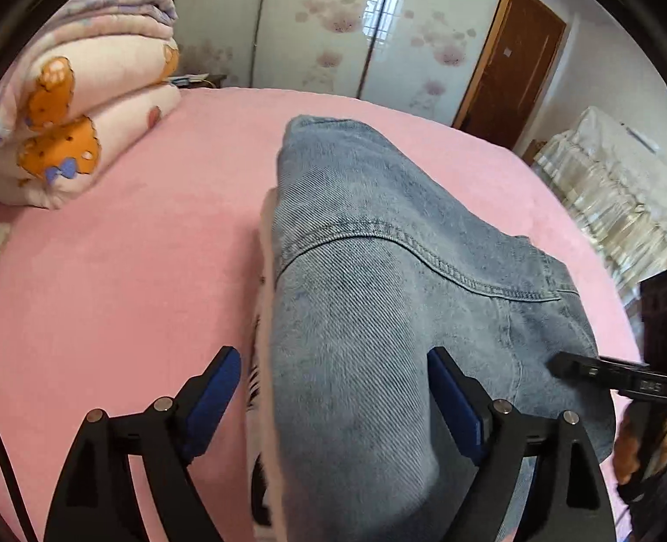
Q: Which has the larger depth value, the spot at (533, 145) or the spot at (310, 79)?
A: The spot at (533, 145) sits farther back.
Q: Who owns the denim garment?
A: The photo can't show who owns it.
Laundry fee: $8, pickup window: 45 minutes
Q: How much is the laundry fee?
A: The laundry fee is $8.
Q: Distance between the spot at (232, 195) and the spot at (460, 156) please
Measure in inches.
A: ~30.1in
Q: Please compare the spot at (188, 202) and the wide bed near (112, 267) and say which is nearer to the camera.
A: Pretty sure it's the wide bed near (112, 267).
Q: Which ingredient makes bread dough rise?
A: Yeast
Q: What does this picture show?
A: A gripper with dark jaws is around a bulky piece of blue denim clothing lying on a pink bed, with folded bedding, patterned panels and a brown door in the background.
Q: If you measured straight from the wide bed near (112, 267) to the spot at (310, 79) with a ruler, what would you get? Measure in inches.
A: Approximately 64.2in.
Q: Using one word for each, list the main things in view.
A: Denim, bed, gripper, bedding, door
